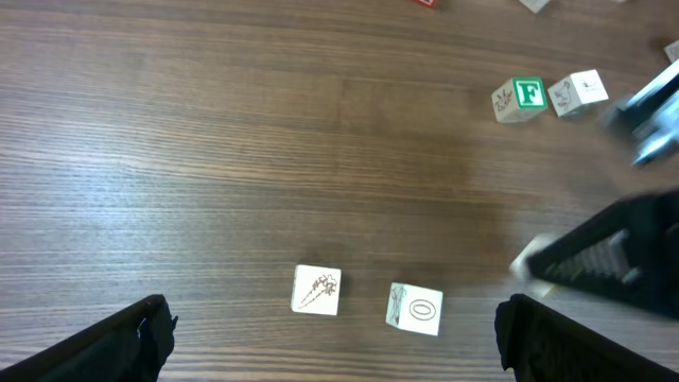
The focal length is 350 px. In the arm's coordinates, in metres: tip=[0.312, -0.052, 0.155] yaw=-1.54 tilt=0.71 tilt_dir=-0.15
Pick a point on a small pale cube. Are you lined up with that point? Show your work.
Small pale cube: at (316, 279)
Where the gripper would land if lowered straight down: (305, 292)
Error right in the picture: about 0.007 m
Error up in the picture: about 0.008 m
Picture right, in the arm's axes = (cos(yaw), sin(yaw)) = (cos(-1.54), sin(-1.54)) = (0.031, -1.000)
Picture up, in the arm's axes = (-sin(yaw), cos(yaw)) = (1.000, 0.031)
Move = error right * picture right + error up * picture up = 0.007 * (0.031, -1.000) + 0.008 * (1.000, 0.031) = (0.008, -0.007) m
New position = tip + move = (0.312, -0.052) + (0.008, -0.007) = (0.320, -0.059) m
Length of the move = sqrt(0.008^2 + (-0.007)^2) = 0.011 m
Lined up (within 0.02 m)? 0.011 < 0.02, so yes
